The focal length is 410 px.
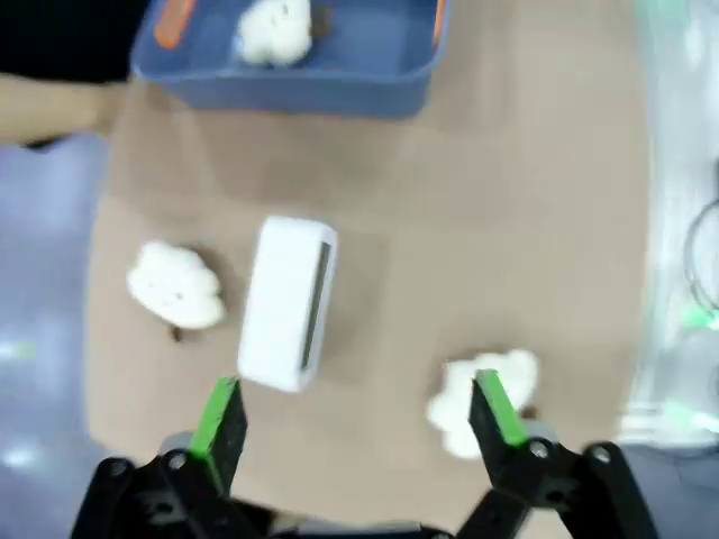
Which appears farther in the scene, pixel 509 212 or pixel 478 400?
pixel 509 212

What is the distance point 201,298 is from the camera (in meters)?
0.350

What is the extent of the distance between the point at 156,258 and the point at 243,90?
0.172 meters

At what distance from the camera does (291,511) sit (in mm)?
377

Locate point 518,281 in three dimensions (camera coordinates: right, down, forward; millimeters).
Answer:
(145, 5, 351)

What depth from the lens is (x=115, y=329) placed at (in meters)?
0.402

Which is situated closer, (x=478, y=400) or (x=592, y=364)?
(x=478, y=400)

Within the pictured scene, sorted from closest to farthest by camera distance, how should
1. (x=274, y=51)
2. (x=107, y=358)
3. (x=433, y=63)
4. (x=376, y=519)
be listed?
(x=433, y=63)
(x=274, y=51)
(x=376, y=519)
(x=107, y=358)

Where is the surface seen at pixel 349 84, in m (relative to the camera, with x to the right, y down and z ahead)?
(-0.007, -0.145, 0.287)

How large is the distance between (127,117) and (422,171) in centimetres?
34.9

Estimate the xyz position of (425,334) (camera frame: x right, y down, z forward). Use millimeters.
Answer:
(60, 53, 361)

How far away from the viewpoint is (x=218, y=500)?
0.258ft

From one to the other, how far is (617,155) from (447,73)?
0.191 meters

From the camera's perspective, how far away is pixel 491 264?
35.4cm

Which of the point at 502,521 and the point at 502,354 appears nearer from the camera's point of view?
the point at 502,521

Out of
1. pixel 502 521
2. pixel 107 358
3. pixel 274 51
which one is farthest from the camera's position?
pixel 107 358

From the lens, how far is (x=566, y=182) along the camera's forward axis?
347 millimetres

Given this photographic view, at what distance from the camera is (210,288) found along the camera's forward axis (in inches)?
14.08

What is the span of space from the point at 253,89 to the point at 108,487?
320 mm

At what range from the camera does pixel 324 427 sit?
371mm

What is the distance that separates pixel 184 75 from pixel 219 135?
9.8 cm

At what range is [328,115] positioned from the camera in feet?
1.229

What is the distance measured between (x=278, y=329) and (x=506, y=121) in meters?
0.282
